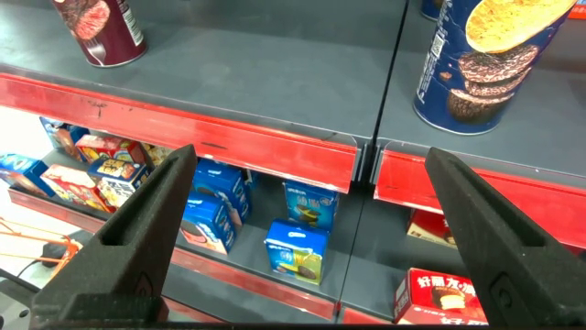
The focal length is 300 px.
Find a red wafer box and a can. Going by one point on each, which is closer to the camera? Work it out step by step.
Red wafer box: at (70, 181), depth ≈ 64.6 cm
Can: at (493, 35), depth ≈ 17.2 cm
Depths: 17.2 < 64.6
Answer: can
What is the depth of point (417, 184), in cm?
22.7
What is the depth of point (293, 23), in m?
0.37
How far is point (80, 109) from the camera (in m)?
0.32
